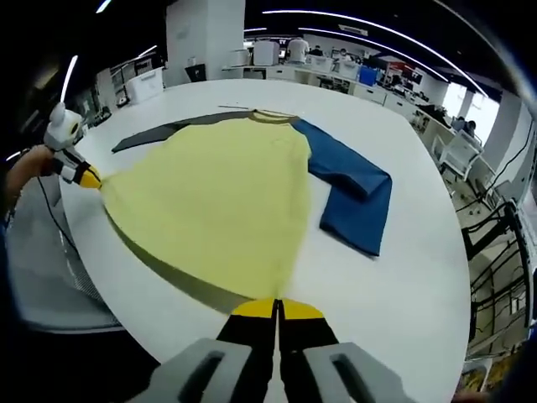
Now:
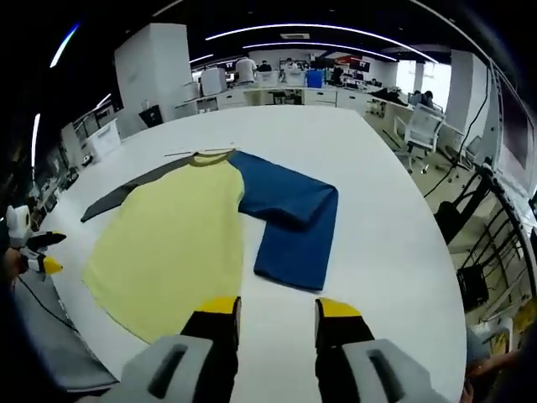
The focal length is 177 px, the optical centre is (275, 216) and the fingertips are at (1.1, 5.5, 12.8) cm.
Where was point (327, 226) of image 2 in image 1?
[383, 205]
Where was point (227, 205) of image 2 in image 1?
[295, 161]
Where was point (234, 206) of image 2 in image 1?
[303, 163]
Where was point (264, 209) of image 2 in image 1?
[333, 173]
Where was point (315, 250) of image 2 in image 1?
[373, 222]
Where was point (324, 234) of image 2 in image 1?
[380, 211]
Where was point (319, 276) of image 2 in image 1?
[376, 245]
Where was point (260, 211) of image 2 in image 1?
[328, 175]
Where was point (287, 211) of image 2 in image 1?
[354, 181]
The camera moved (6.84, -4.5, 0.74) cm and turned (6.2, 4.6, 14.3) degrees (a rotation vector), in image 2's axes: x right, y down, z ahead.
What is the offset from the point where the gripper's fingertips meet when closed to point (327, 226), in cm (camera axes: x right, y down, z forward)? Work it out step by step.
Match in image 1: (383, 205)
Lens distortion: too large to triangulate
Depth by eye ~ 25.1 cm
Right of the camera ~ 7.7 cm
Down from the camera ~ 1.5 cm
From the fingertips = (right, down, depth) - fingertips = (7.7, 1.5, 25.1) - (1.1, 5.5, 12.8) = (6.6, -4.0, 12.3) cm
Is that point where the fingertips would close? no
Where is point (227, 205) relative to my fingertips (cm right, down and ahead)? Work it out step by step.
Match in image 1: (295, 161)
Lens distortion: small
Corrected for the turn = (295, 161) rotated by (-6.2, -4.6, -14.3) degrees = (269, 180)
Shift in x = 269 - 227 = 42 px
Pixels from centre = 269 - 275 = -6 px
Depth = (focal length * move right - pixels from centre * move ahead) / shift = (177 * 6.84 - (-6) * 0.74) / 42 = (1210.68 - (-4.44)) / 42 = 1215.12 / 42 = 28.9 cm
Right of the camera = (x - centre x) * depth / focal length = (227 - 275) * 28.9 / 177 = -7.8 cm
Down from the camera = (y - centre y) * depth / focal length = (205 - 216) * 28.9 / 177 = -1.8 cm
From the fingertips = (right, down, depth) - fingertips = (-7.8, -1.8, 28.9) - (1.1, 5.5, 12.8) = (-8.9, -7.3, 16.1) cm
Is that point where the fingertips would close? no
